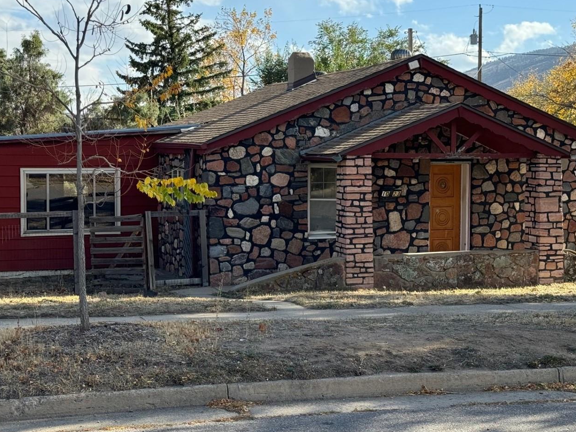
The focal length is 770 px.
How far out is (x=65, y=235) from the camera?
55.7 ft

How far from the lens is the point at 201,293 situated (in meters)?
14.0

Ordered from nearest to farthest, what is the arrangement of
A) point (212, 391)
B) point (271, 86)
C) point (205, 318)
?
point (212, 391), point (205, 318), point (271, 86)

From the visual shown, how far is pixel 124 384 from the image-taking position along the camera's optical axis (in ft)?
22.7

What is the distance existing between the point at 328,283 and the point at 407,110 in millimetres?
4034

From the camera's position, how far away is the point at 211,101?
135 feet

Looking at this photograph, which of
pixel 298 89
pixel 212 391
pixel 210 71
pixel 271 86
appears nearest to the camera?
pixel 212 391

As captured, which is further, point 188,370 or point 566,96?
point 566,96

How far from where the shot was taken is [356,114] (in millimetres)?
15845

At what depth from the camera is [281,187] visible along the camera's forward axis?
1520 centimetres

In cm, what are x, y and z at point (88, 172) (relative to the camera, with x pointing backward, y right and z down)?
(-1684, -437, -96)

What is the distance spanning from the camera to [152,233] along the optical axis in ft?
53.5

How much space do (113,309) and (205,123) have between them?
7.88 m

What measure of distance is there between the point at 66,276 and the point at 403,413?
1153 centimetres

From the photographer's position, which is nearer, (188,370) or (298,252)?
(188,370)

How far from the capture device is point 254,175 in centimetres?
1496

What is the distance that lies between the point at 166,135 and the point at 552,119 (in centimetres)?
871

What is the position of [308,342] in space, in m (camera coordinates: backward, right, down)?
(-8.60, 0.22, 1.40)

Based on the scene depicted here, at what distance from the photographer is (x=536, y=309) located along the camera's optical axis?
1197 cm

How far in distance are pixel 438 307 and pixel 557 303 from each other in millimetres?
2317

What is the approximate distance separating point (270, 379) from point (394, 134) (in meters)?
8.10

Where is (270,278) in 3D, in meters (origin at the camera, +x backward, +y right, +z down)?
(-14.52, -0.33, 1.16)

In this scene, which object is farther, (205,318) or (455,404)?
(205,318)
